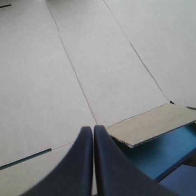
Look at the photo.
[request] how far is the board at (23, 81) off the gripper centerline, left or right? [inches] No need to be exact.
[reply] 4 in left
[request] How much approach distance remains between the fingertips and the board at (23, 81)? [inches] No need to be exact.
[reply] about 7 in
